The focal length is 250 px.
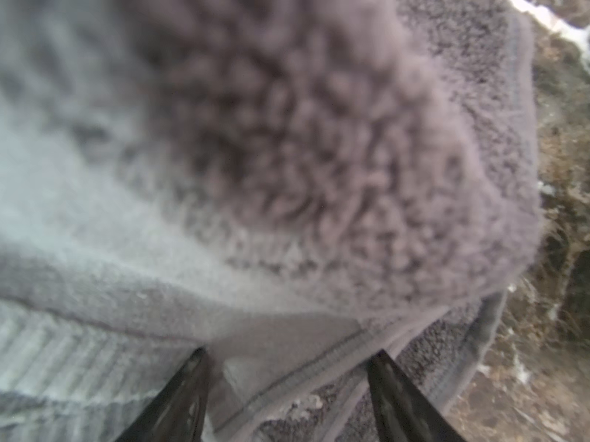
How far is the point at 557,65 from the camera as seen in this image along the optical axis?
136mm

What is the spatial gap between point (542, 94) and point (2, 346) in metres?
0.238

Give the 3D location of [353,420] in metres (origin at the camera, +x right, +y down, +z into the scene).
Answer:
(0.025, 0.079, 0.105)

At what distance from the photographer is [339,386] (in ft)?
0.331

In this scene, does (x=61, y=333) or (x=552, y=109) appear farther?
(x=552, y=109)

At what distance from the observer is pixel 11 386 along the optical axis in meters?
0.065

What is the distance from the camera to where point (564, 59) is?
0.449 ft

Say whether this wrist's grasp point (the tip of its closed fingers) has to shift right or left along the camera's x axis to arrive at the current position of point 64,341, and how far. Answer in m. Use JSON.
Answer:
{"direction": "left", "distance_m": 0.061}

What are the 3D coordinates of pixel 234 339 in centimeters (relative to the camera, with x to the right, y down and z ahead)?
(-2.2, 4.0, 8.8)

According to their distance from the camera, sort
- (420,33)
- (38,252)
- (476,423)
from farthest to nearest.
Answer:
(476,423), (420,33), (38,252)

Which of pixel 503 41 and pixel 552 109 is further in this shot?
pixel 552 109

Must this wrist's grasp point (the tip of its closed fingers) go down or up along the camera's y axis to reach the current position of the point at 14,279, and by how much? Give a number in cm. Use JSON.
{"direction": "up", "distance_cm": 3.6}

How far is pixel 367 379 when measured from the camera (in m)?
0.101

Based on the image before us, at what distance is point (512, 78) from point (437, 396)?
0.413ft

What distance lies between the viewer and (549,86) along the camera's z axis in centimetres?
13.5

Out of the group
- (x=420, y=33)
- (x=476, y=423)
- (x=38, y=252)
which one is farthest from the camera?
(x=476, y=423)

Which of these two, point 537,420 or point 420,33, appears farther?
point 537,420

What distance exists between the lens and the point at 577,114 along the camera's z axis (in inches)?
5.32

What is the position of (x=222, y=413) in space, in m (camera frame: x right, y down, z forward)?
(-0.028, 0.068, 0.093)

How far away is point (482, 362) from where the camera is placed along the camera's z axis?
122 mm

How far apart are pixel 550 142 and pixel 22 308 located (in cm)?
22.5

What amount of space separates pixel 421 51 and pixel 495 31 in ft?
0.108

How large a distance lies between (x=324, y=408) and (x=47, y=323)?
0.324 ft

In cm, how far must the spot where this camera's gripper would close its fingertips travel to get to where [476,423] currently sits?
10.1

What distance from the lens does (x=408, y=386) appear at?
0.073 m

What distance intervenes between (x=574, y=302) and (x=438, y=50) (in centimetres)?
13.5

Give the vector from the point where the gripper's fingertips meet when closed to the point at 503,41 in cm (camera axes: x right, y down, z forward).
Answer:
(8.3, -11.5, 0.3)
